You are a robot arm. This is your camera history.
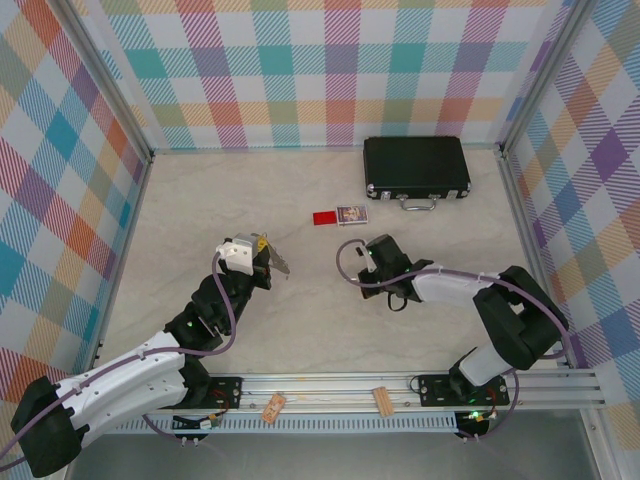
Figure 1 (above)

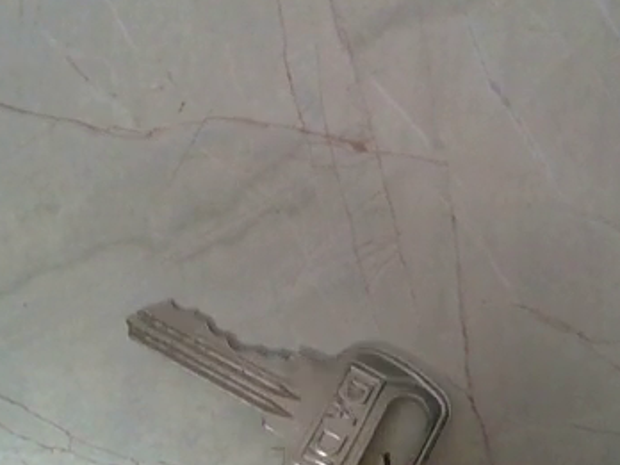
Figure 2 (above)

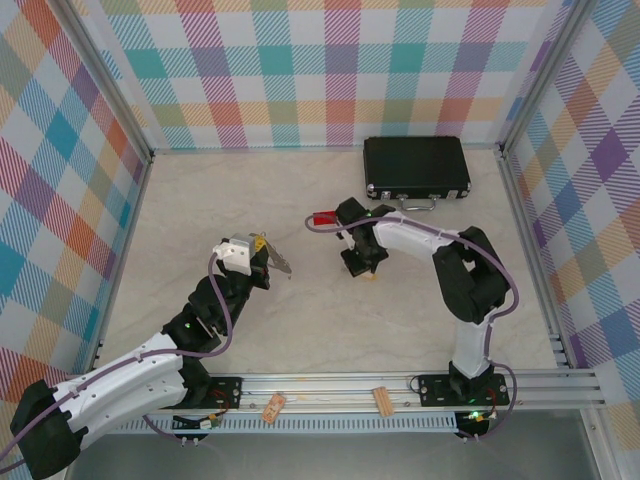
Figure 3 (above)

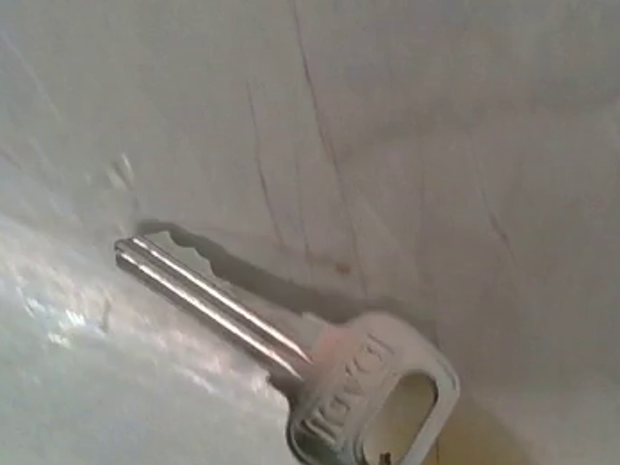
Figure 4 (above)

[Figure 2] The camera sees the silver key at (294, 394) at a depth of eleven centimetres.
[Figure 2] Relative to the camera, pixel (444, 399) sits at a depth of ten centimetres.
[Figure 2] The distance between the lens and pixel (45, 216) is twelve centimetres.
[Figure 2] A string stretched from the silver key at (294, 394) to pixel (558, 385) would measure four centimetres.
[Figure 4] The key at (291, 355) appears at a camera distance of eleven centimetres.
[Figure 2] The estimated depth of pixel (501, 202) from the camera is ten centimetres.
